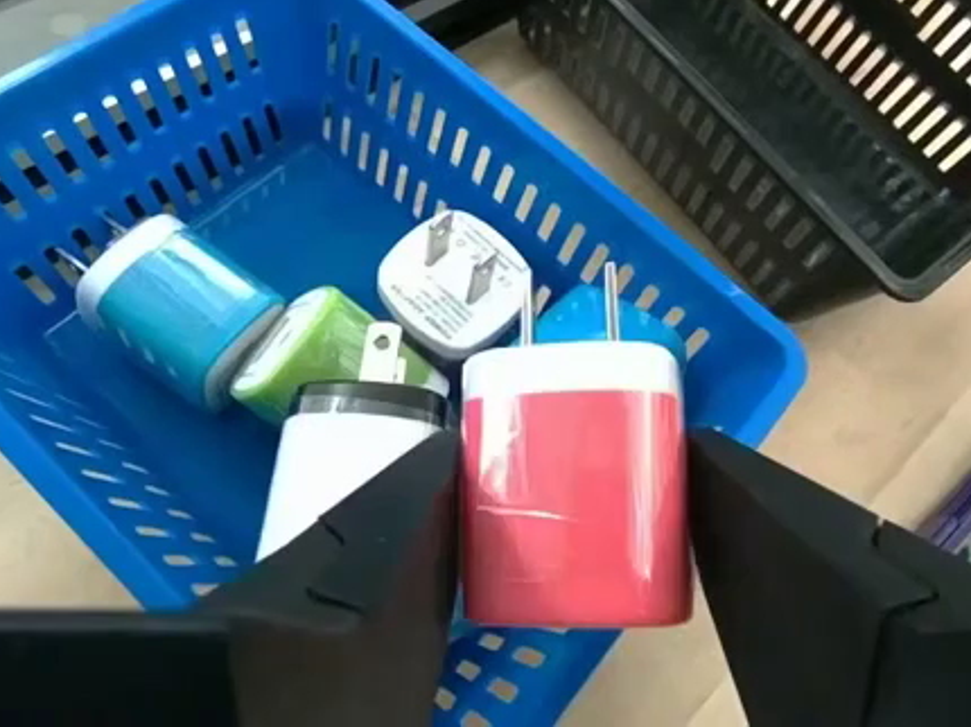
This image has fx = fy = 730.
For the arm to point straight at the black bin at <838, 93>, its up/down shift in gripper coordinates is 46 mm up.
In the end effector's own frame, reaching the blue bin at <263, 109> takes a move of 73 mm to the left, 44 mm up and 95 mm forward.
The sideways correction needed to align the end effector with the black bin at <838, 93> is 101 mm to the right.
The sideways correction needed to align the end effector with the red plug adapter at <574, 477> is 3 mm to the left.
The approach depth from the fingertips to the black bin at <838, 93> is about 164 mm.
